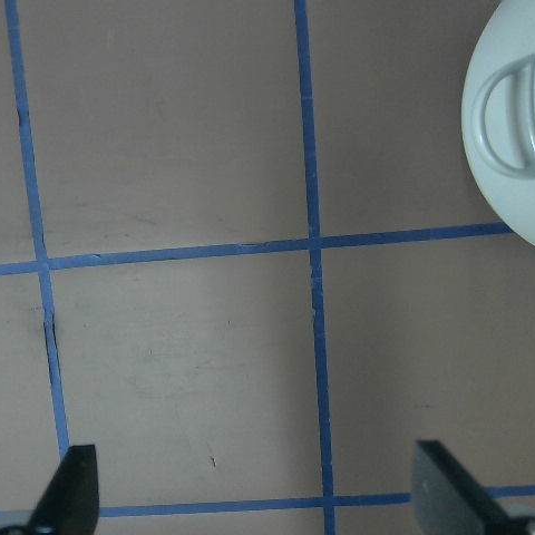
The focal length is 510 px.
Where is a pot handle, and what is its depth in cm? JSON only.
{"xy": [521, 110], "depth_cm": 30.4}
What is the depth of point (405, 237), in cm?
43.3
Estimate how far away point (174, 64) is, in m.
0.427
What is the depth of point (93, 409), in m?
0.469
